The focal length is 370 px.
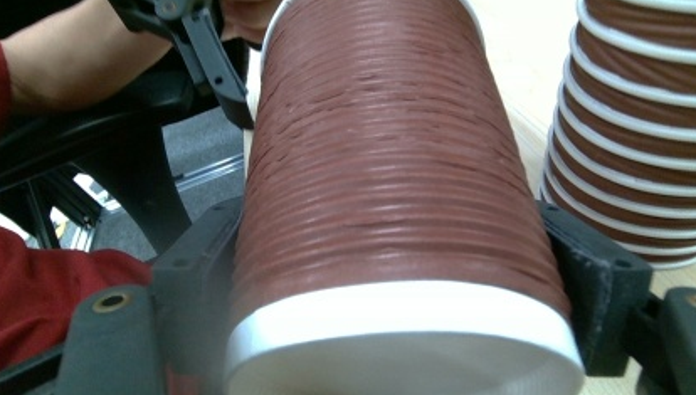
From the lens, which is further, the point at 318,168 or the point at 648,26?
the point at 648,26

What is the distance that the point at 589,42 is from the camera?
0.14 meters

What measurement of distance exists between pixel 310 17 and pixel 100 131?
36.7cm

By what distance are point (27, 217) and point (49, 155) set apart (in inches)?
40.76

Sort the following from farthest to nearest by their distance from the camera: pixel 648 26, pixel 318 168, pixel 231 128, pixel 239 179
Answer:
pixel 231 128 > pixel 239 179 > pixel 648 26 > pixel 318 168

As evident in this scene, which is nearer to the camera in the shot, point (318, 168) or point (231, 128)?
point (318, 168)

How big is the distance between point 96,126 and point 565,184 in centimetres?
40.6

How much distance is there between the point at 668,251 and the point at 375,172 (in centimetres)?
18.6

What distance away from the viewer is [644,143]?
0.14m

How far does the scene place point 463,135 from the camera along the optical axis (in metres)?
0.06

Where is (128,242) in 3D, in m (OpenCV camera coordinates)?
(-0.789, 0.163, 1.305)

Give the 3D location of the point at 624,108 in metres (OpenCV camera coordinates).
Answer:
(0.103, -0.033, 0.135)

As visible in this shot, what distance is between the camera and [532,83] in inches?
11.70

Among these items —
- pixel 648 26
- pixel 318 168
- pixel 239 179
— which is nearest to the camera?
pixel 318 168

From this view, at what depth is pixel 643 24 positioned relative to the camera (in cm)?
11.6

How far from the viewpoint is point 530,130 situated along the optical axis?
0.26 m

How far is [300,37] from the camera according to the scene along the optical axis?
8.5 cm

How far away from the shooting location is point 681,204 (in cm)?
14.8

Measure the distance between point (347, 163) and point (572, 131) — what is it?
0.485 ft

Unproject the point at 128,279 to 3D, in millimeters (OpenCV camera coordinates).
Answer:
(-201, 75, 332)

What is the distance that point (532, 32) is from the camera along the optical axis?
346 millimetres

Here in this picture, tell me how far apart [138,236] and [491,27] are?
134.7 cm

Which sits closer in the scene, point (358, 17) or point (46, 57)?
point (358, 17)
